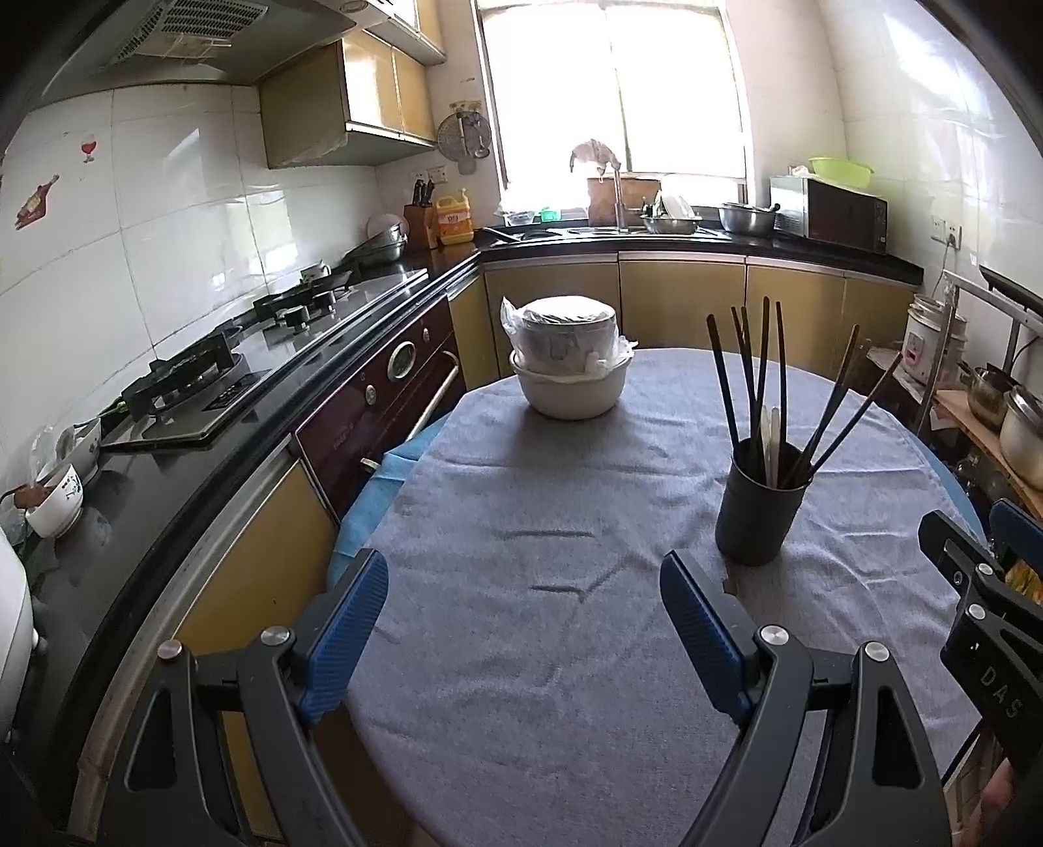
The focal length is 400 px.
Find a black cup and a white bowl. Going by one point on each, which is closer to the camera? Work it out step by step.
Black cup: at (755, 518), depth ≈ 30.3 cm
White bowl: at (566, 398), depth ≈ 54.5 cm
Compare the depths: 30.3 < 54.5
Answer: black cup
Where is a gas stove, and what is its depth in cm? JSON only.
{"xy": [186, 395], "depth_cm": 43.9}
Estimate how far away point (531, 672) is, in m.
0.286
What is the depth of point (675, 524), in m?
0.394
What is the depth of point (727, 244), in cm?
100.4
